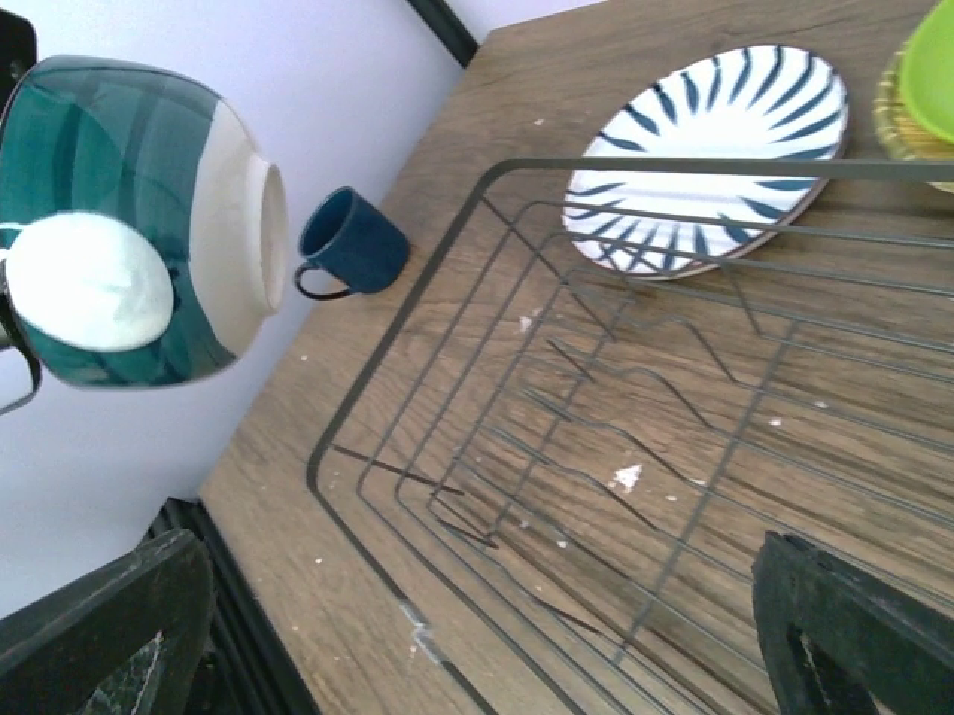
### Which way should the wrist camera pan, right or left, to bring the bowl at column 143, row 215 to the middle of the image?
Left

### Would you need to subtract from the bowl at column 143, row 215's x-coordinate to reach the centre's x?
No

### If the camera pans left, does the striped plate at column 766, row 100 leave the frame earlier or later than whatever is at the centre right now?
Earlier

